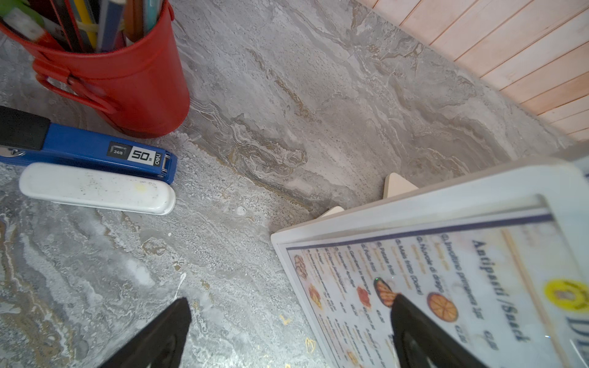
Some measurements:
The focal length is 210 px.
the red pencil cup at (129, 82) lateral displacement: Left by 4.5in
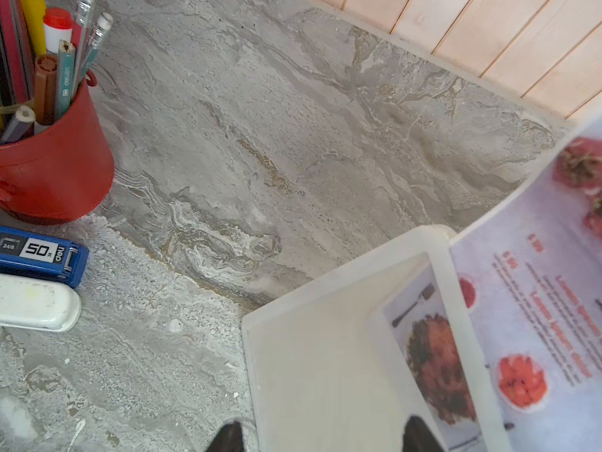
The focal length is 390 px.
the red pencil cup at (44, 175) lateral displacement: Left by 7.1in
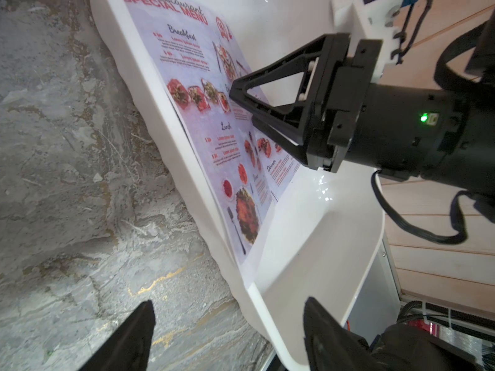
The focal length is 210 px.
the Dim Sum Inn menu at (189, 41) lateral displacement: Left by 1.1in
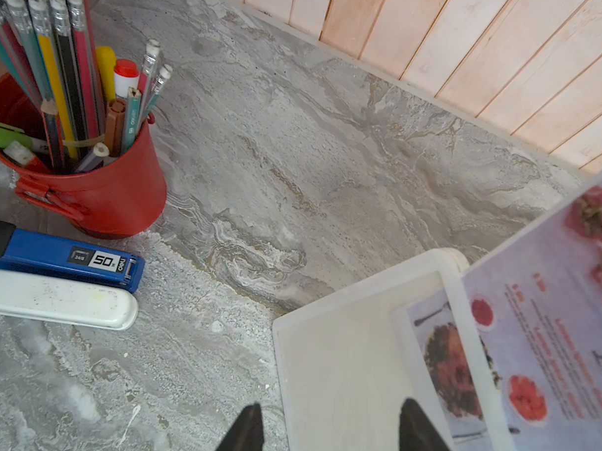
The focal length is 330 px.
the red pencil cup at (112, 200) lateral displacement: Left by 6.6in
